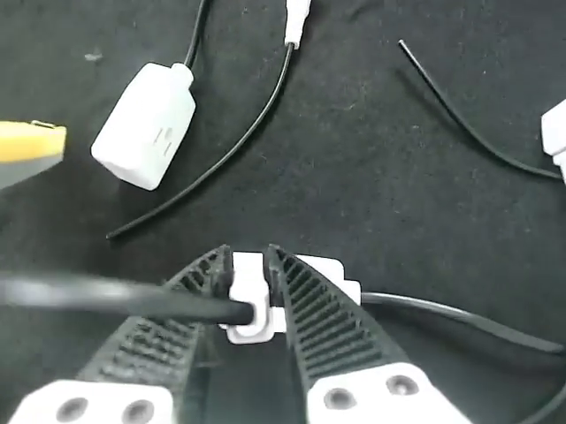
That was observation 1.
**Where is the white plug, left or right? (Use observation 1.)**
left

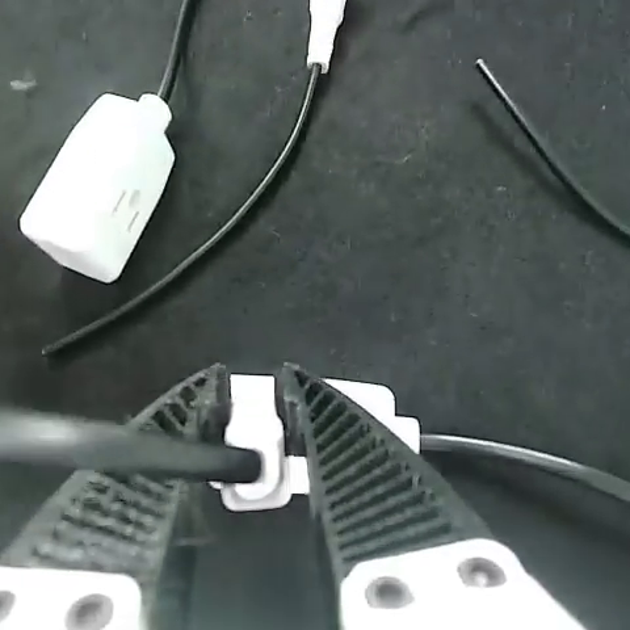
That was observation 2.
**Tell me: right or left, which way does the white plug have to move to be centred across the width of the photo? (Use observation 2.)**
right

